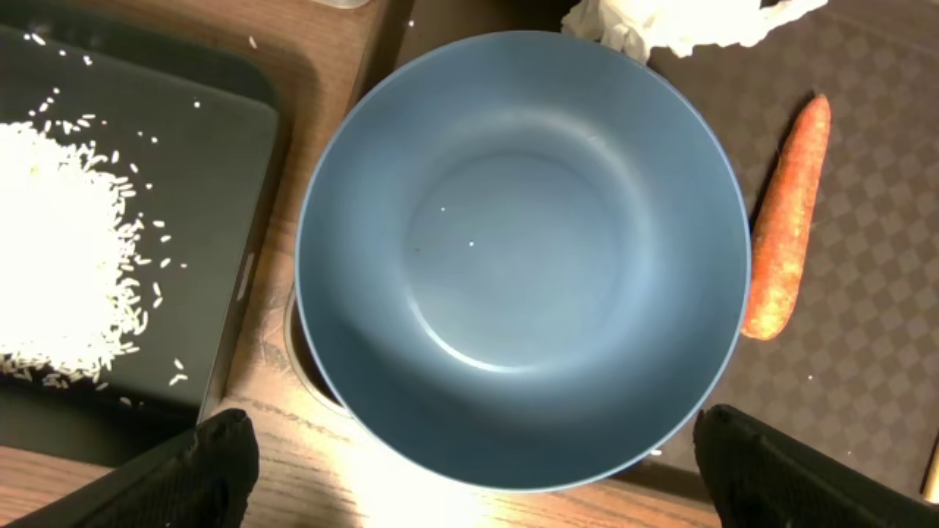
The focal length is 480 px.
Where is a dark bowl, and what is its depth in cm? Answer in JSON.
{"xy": [523, 241], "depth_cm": 25.2}
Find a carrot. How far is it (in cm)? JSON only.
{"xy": [784, 222], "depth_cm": 24.4}
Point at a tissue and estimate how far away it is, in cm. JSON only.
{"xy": [634, 27], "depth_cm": 23.5}
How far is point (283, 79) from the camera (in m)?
0.240
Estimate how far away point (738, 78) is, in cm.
26.1
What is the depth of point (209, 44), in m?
0.218
